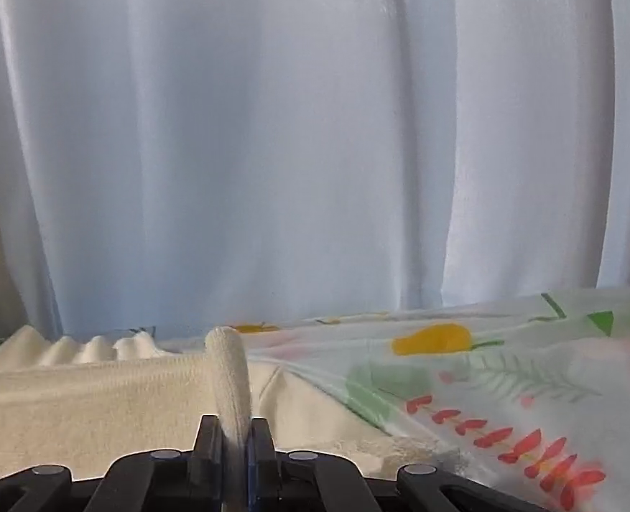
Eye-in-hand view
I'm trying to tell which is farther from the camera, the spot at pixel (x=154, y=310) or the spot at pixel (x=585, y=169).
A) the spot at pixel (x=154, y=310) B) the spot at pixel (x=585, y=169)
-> A)
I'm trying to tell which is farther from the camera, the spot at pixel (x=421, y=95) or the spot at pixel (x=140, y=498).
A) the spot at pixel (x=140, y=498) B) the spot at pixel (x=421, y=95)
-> B)
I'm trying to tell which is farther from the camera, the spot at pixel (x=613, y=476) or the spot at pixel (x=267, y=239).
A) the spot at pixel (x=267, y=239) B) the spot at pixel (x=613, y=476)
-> A)
